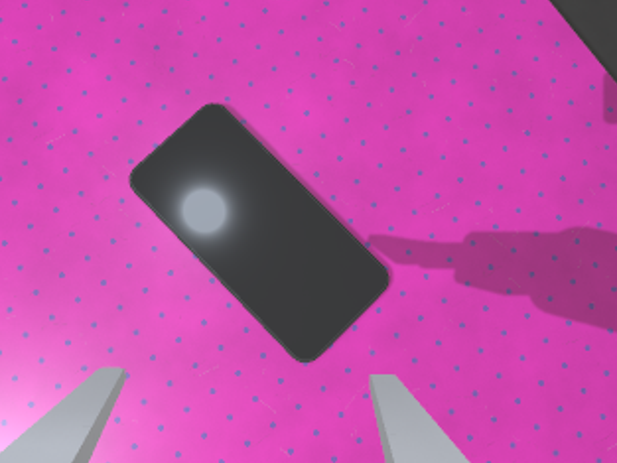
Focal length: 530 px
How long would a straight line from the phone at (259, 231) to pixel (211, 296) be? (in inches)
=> 1.9 inches.
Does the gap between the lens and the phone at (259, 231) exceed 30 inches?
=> No.
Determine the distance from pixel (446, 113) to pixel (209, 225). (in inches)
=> 6.6 inches.
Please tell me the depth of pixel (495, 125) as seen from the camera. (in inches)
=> 13.9 inches.
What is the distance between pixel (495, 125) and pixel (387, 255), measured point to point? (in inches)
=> 4.4 inches.
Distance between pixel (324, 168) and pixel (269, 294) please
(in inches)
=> 3.5 inches.
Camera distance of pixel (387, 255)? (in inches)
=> 13.1 inches.
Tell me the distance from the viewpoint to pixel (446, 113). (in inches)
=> 13.9 inches.
